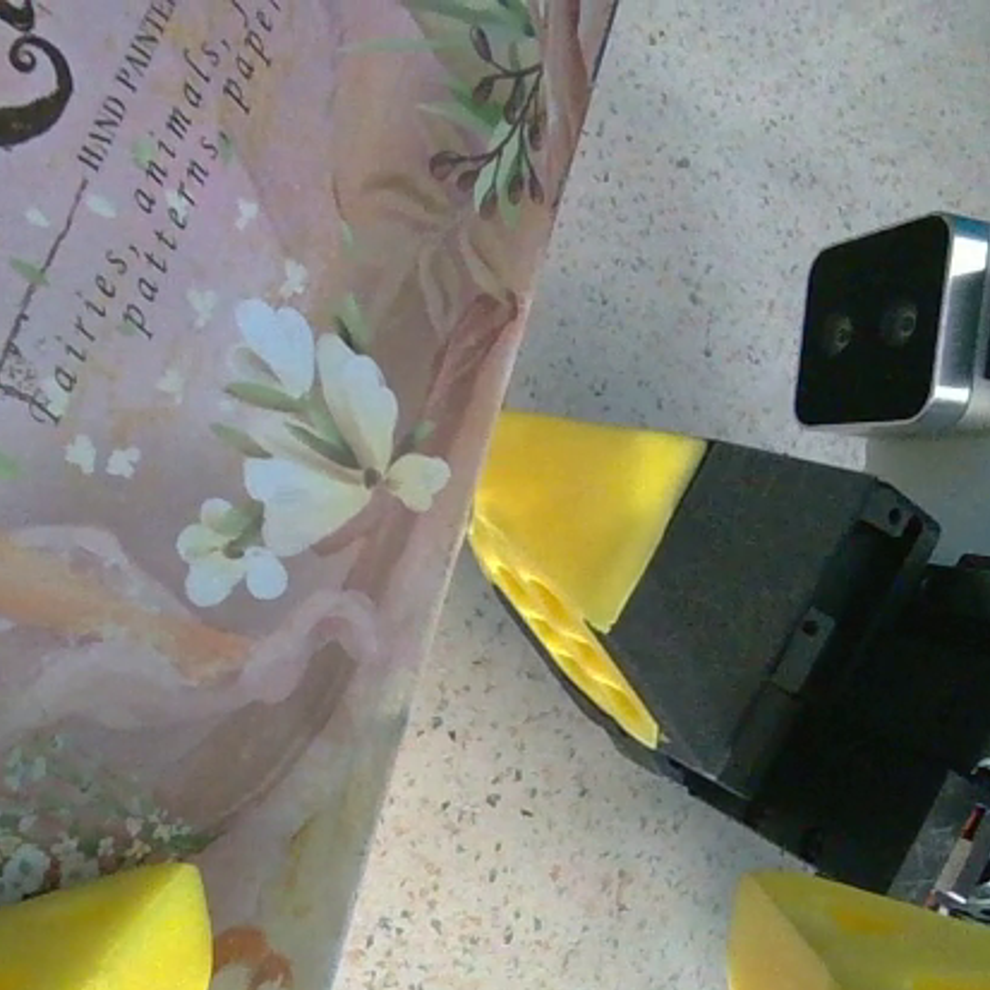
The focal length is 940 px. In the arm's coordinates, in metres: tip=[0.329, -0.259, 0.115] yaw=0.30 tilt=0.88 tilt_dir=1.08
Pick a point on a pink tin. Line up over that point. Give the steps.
Pink tin: at (121, 480)
Where the gripper would land: (347, 879)
Gap right in the picture ≈ -0.029 m
Gap up in the picture ≈ 0.044 m
Picture right, in the arm's axes = (cos(yaw), sin(yaw)) = (cos(0.30), sin(0.30)) = (0.955, 0.296)
Picture up, in the arm's axes = (-sin(yaw), cos(yaw)) = (-0.296, 0.955)
Move = gap right × picture right + gap up × picture up = -0.029 × (0.955, 0.296) + 0.044 × (-0.296, 0.955) = (-0.041, 0.033) m
Target = tip + move = (0.329, -0.259) + (-0.041, 0.033) = (0.288, -0.226) m
Distance to move = √((-0.041)² + 0.033²) = 0.053 m
Already lined up (within 0.02 m)? 0.053 ≥ 0.02, so no
